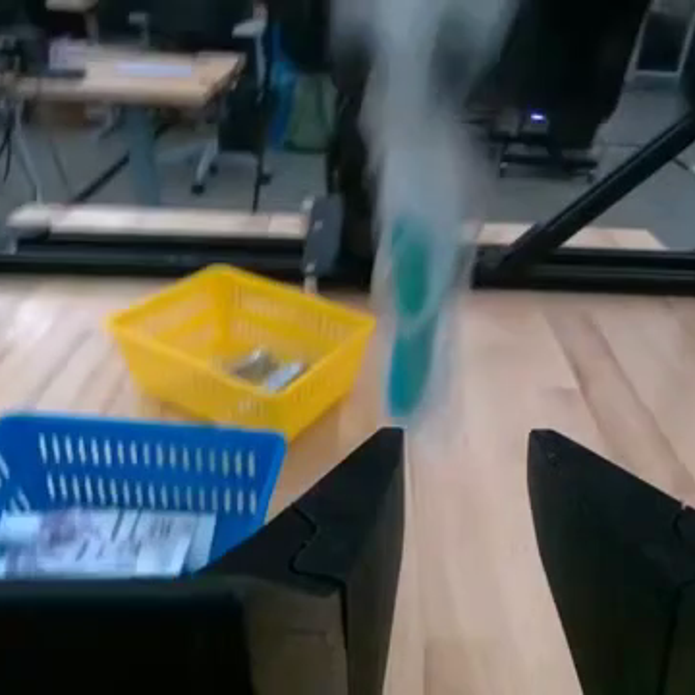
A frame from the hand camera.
**If the blue bin located at (49, 462) were pushed to the left in the image, would it end up nearer the photo's centre?
A. yes
B. no**
B

**To move the blue bin located at (49, 462) toward the frame edge it is already nearest, should the wrist yaw left or right?
A. left
B. right**
B

